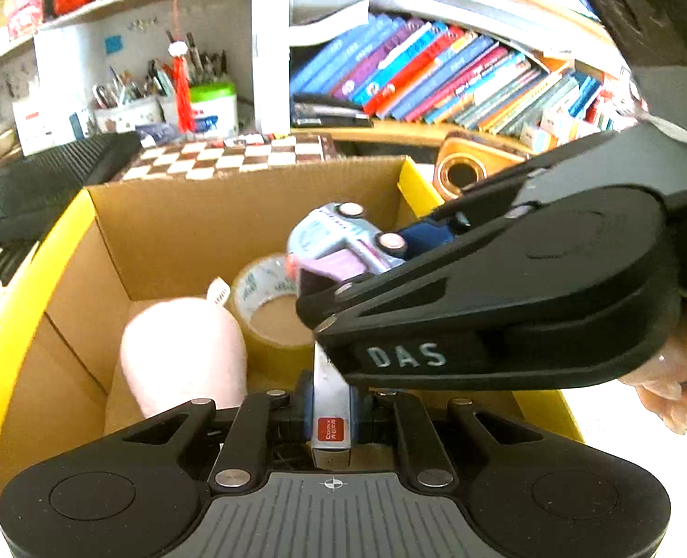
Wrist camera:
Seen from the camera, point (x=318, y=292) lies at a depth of 14.3 centimetres.
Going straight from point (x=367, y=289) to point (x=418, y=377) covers 3.4 centimetres.
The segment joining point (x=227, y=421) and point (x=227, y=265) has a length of 19.2 centimetres.
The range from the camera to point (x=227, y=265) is 26.0 centimetres.
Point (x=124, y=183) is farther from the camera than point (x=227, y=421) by 11.2 centimetres.
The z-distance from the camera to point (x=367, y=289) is 9.7 centimetres.
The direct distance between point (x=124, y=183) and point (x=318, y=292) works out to 16.6 centimetres.
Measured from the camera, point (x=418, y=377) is 7.0 centimetres away.
